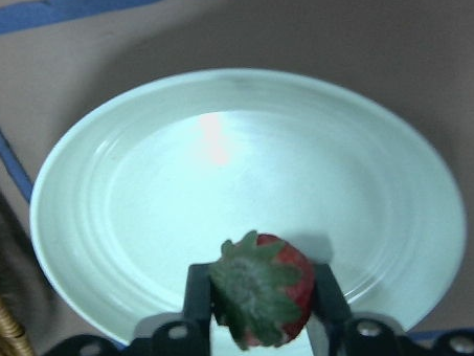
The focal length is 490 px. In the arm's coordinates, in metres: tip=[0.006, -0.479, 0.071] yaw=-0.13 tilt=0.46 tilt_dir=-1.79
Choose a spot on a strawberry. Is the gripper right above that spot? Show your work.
Strawberry: pixel (263, 277)
Spot straight below the gripper: (260, 289)
Offset right in the image ≈ 0.000 m
Offset up in the image ≈ 0.016 m
Image right, in the arm's axes = (cos(yaw), sin(yaw)) = (cos(-0.13), sin(-0.13)) = (0.992, -0.130)
Image up, in the arm's axes = (-sin(yaw), cos(yaw)) = (0.130, 0.992)
Move = offset right · image right + offset up · image up = 0.000 · (0.992, -0.130) + 0.016 · (0.130, 0.992) = (0.002, 0.016) m
Target = tip + move = (0.006, -0.479) + (0.002, 0.016) = (0.008, -0.463) m
Length of the move = √(0.002² + 0.016²) = 0.016 m
Lined up (within 0.02 m)? 0.016 < 0.02, so yes
